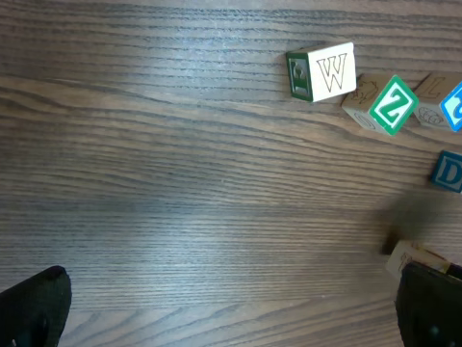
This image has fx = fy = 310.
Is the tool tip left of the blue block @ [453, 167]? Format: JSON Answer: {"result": true}
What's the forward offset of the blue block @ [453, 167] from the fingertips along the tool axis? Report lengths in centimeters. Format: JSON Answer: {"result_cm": 16.2}
